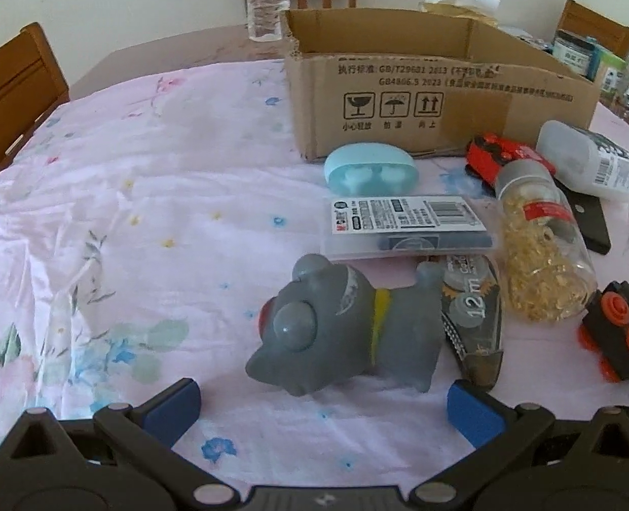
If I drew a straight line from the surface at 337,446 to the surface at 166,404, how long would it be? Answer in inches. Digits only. 2.6
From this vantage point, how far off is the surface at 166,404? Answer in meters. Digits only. 0.110
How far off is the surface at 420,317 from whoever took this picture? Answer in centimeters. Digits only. 12.6
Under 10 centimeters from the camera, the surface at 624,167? No
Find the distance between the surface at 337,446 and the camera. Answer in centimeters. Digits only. 13.1
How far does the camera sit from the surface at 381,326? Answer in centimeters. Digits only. 12.9
